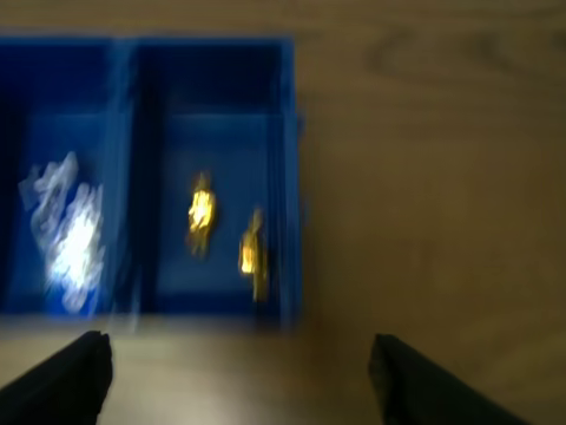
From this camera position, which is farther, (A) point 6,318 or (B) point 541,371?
(B) point 541,371

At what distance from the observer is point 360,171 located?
12.06 inches

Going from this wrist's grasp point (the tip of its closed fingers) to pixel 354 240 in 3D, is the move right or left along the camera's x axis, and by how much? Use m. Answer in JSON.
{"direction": "right", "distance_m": 0.062}

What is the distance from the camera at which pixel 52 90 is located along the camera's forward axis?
0.25m

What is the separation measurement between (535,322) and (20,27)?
45.8cm

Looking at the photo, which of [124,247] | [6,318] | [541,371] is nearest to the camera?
[124,247]

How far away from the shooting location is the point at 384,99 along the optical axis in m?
0.32

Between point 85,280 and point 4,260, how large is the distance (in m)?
0.08

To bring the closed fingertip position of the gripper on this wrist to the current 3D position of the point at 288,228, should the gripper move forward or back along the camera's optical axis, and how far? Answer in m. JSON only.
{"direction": "forward", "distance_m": 0.109}

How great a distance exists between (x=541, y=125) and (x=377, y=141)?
141 millimetres

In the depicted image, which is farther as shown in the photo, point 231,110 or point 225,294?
point 231,110

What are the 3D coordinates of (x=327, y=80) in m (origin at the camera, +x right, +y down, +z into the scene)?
(0.035, -0.107, 0.320)

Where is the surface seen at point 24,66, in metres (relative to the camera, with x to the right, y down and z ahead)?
(-0.161, -0.091, 0.226)

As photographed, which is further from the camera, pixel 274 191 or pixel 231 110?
pixel 231 110

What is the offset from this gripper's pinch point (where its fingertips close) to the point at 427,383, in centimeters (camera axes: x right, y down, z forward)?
(3.6, 0.0, -2.5)

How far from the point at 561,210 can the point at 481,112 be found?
0.10m

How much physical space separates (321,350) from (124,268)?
150 millimetres

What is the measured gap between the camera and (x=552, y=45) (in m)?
0.36

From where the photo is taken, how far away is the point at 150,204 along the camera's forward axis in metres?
0.25

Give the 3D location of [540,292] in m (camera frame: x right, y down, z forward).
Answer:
(0.190, 0.059, 0.305)

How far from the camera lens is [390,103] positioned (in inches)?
12.74

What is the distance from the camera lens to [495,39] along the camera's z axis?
1.154ft

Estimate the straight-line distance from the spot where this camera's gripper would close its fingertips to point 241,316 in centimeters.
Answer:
17.1

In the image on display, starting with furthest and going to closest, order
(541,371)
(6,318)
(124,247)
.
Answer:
(541,371) > (6,318) > (124,247)

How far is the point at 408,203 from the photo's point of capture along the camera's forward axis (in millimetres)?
306

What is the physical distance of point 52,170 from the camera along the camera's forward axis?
0.26 metres

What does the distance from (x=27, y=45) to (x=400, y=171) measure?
0.874 feet
